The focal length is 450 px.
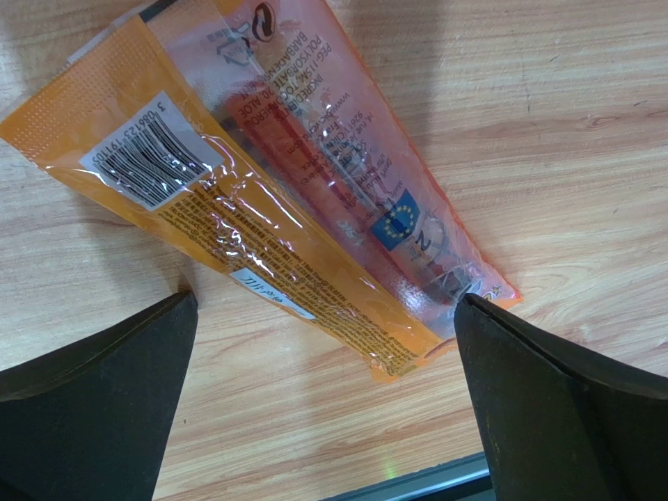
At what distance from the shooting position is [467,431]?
0.961 ft

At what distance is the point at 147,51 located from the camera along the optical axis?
88 mm

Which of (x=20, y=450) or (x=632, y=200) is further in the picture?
(x=632, y=200)

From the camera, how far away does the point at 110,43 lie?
8.9cm

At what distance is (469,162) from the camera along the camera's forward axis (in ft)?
0.480

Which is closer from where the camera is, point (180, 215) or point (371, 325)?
point (180, 215)

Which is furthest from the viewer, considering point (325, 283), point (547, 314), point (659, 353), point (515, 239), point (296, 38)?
point (659, 353)

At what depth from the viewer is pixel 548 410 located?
86 millimetres

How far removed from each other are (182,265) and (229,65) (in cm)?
7.2

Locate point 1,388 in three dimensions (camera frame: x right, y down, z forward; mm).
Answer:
(-54, 22, 71)

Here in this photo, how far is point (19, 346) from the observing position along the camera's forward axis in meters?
0.145

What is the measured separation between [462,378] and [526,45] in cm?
17.3

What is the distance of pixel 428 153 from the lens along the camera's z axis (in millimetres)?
140

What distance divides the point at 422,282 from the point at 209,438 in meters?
0.138

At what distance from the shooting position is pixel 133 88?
0.295 feet

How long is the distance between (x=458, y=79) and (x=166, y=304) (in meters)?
0.105

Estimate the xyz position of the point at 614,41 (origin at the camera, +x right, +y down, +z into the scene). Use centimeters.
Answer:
(8.2, -6.1, 13.2)

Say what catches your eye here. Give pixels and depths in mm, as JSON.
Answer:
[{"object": "small orange packet", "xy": [271, 219], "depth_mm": 112}]
